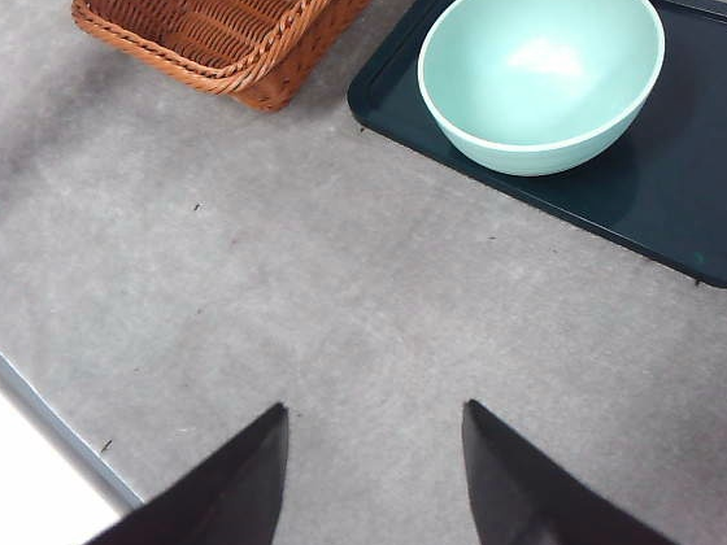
As far as I can tell, the point at (661, 243) is 29.4 centimeters from the camera.
The image puts the point at (471, 427) at a depth of 10.9 centimeters.
As far as I can tell, the point at (365, 151) is 37.6 centimeters from the camera.
The estimated depth of the point at (404, 493) from the camera is 28.3 centimeters.
Looking at the point at (34, 213) and the point at (59, 374), the one further back is the point at (34, 213).
